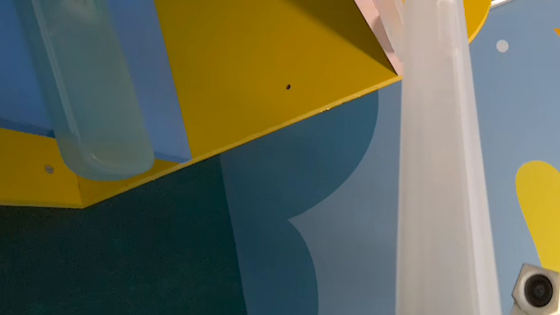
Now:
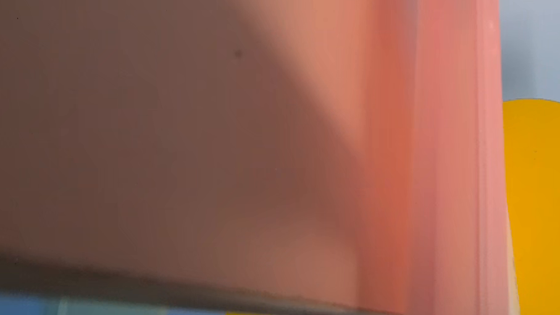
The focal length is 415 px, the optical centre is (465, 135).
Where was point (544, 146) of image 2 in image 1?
out of view
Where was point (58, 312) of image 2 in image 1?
[51, 87]
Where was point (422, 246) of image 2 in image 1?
out of view
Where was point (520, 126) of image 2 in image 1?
out of view
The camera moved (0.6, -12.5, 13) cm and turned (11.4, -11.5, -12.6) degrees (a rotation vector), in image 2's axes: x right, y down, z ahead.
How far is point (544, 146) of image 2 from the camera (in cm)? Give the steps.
In image 1: out of view, so can't triangulate
Estimated depth ≈ 38.8 cm
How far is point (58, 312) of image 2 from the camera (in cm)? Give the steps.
In image 1: (51, 87)
Lens distortion: small, but non-square pixels can throw off triangulation
Estimated depth ≈ 24.6 cm
